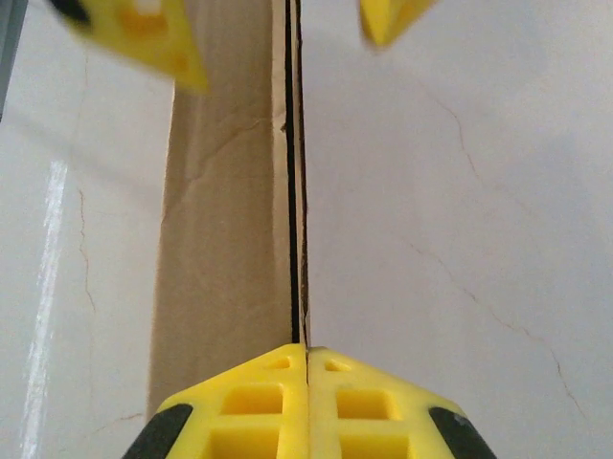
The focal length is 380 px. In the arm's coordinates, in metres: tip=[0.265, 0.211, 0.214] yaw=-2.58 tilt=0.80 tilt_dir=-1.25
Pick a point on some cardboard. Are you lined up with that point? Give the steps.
Cardboard: pixel (231, 295)
Where the gripper would land if lowered straight down: (244, 351)
Error right in the picture ~ -0.019 m
Error up in the picture ~ 0.021 m
Picture right, in the arm's axes = (cos(yaw), sin(yaw)) = (cos(-2.58), sin(-2.58)) = (-0.846, -0.533)
Picture up, in the arm's axes = (-sin(yaw), cos(yaw)) = (0.533, -0.846)
Move = error right * picture right + error up * picture up = -0.019 * (-0.846, -0.533) + 0.021 * (0.533, -0.846) = (0.027, -0.008) m
Target = tip + move = (0.265, 0.211) + (0.027, -0.008) = (0.292, 0.203) m
Distance to move = sqrt(0.027**2 + (-0.008)**2) = 0.028 m
Lined up (within 0.02 m)? 0.028 >= 0.02, so no
